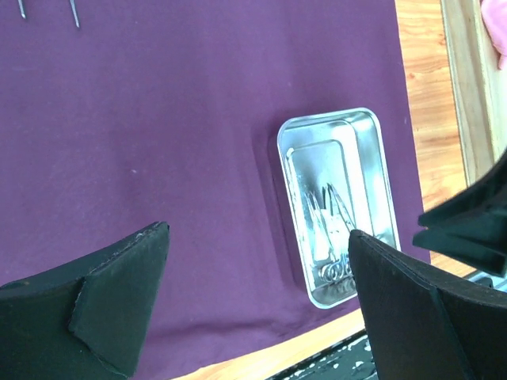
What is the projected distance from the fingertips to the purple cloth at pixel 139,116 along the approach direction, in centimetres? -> Roughly 19.5 centimetres.
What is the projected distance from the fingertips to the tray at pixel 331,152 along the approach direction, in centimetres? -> Roughly 24.7 centimetres.
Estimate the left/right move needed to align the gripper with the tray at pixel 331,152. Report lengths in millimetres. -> 99 millimetres to the right or so.
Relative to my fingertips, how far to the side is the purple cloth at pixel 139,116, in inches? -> 5.2 inches to the left, approximately.
